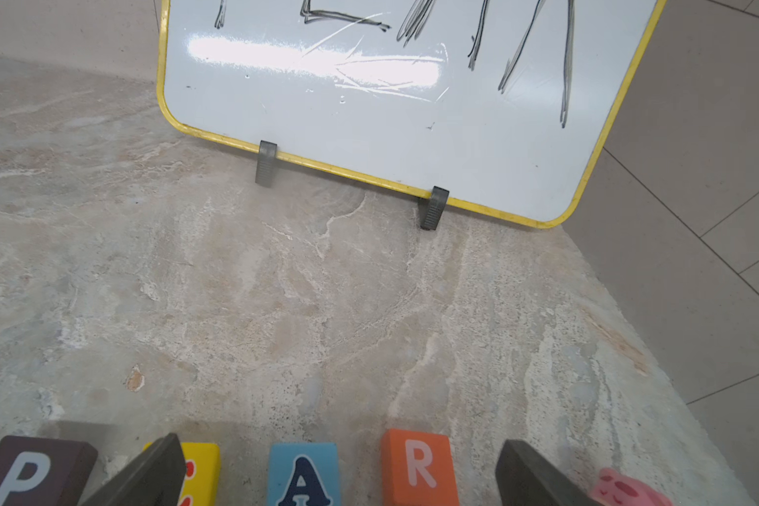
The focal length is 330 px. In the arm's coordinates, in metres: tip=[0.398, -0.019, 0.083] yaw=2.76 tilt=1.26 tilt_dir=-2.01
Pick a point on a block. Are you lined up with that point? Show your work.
Block: pixel (303, 487)
Where the gripper would land if it went straight down: (316, 503)
Offset right in the image ≈ -0.005 m
Offset up in the image ≈ 0.005 m
Image right, in the arm's axes = (cos(yaw), sin(yaw)) = (cos(2.76), sin(2.76)) = (-0.928, 0.372)
Image up, in the arm's axes = (-sin(yaw), cos(yaw)) = (-0.372, -0.928)
Move = offset right * image right + offset up * image up = -0.005 * (-0.928, 0.372) + 0.005 * (-0.372, -0.928) = (0.003, -0.007) m
Target = tip + move = (0.398, -0.019) + (0.003, -0.007) = (0.401, -0.026) m
Length of the move = sqrt(0.003^2 + (-0.007)^2) = 0.008 m
Lined up (within 0.02 m)? 0.008 < 0.02, so yes
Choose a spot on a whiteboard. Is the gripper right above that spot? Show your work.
Whiteboard: pixel (392, 80)
Where the gripper would land if it went straight down: (316, 503)
Offset right in the image ≈ 0.036 m
Offset up in the image ≈ 0.243 m
Image right, in the arm's axes = (cos(yaw), sin(yaw)) = (cos(2.76), sin(2.76)) = (-0.928, 0.372)
Image up, in the arm's axes = (-sin(yaw), cos(yaw)) = (-0.372, -0.928)
Move = offset right * image right + offset up * image up = 0.036 * (-0.928, 0.372) + 0.243 * (-0.372, -0.928) = (-0.124, -0.212) m
Target = tip + move = (0.398, -0.019) + (-0.124, -0.212) = (0.274, -0.231) m
Length of the move = sqrt((-0.124)^2 + (-0.212)^2) = 0.246 m
Lined up (within 0.02 m)? 0.246 >= 0.02, so no
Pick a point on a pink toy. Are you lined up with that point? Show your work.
Pink toy: pixel (636, 505)
Where the gripper would land if it went straight down: (316, 503)
Offset right in the image ≈ 0.137 m
Offset up in the image ≈ 0.002 m
Image right, in the arm's axes = (cos(yaw), sin(yaw)) = (cos(2.76), sin(2.76)) = (-0.928, 0.372)
Image up, in the arm's axes = (-sin(yaw), cos(yaw)) = (-0.372, -0.928)
Move = offset right * image right + offset up * image up = 0.137 * (-0.928, 0.372) + 0.002 * (-0.372, -0.928) = (-0.128, 0.049) m
Target = tip + move = (0.398, -0.019) + (-0.128, 0.049) = (0.270, 0.030) m
Length of the move = sqrt((-0.128)^2 + 0.049^2) = 0.137 m
Lined up (within 0.02 m)? 0.137 >= 0.02, so no
